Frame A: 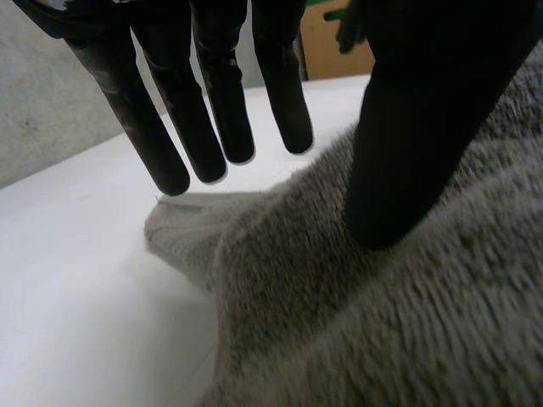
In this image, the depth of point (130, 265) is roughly 233 millimetres.
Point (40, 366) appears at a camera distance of 171 millimetres.
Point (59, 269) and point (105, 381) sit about 138 millimetres from each other.
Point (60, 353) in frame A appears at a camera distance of 175 millimetres.
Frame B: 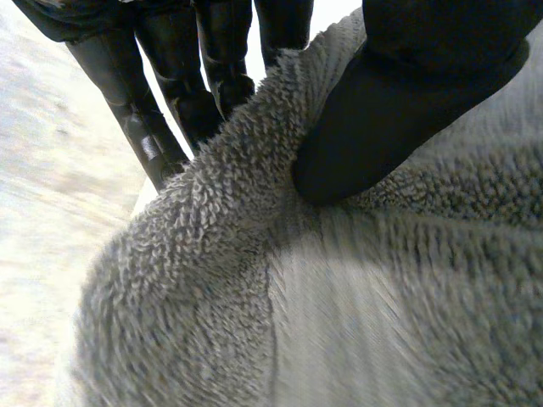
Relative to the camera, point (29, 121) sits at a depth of 495 millimetres.
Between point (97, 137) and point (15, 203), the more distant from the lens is point (97, 137).
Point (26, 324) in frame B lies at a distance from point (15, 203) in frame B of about 174 millimetres.
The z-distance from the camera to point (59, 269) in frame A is 254 millimetres.
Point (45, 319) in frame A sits 204 millimetres from the camera.
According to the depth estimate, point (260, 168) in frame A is 342 millimetres from the camera.
